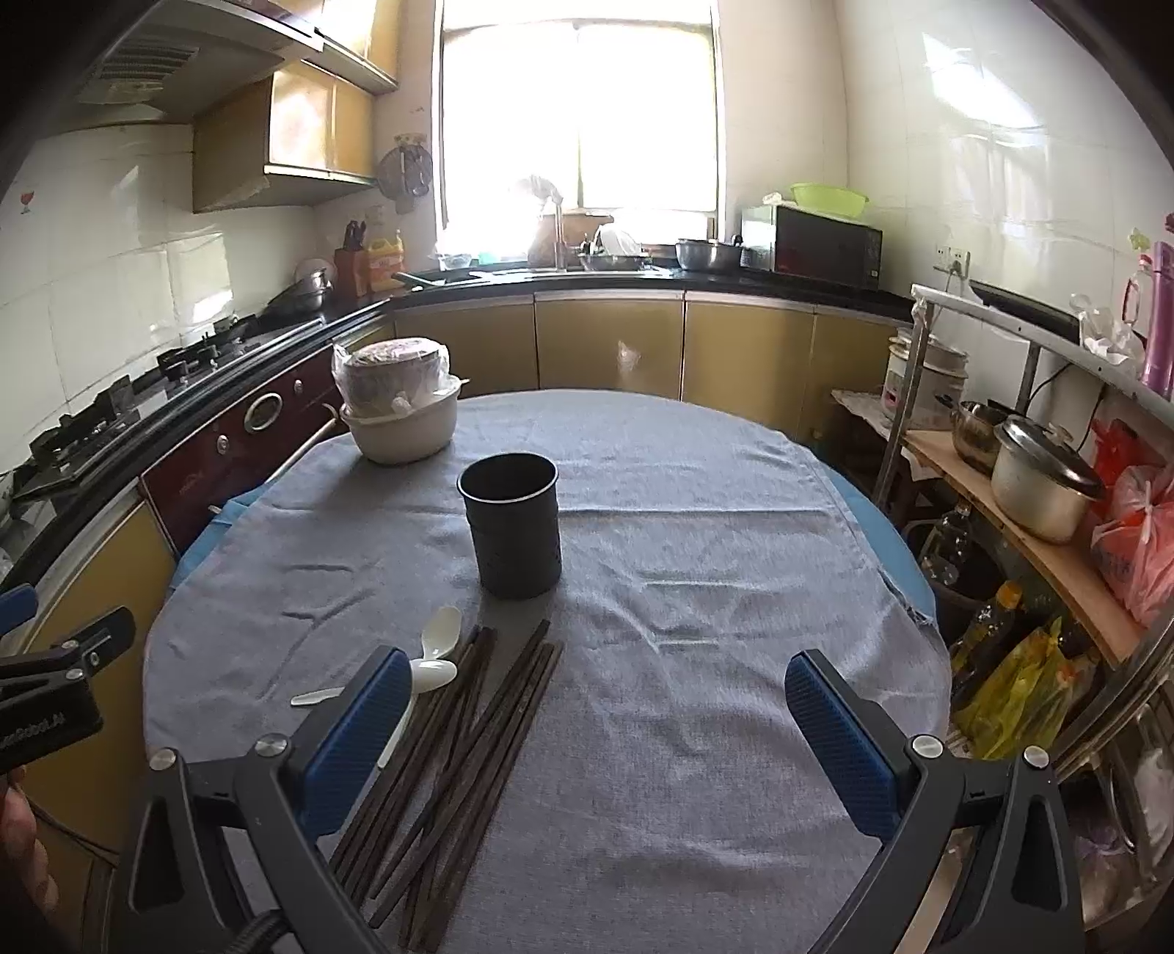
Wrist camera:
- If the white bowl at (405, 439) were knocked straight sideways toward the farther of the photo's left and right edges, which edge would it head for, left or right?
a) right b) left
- a)
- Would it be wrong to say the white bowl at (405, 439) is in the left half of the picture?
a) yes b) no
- b)
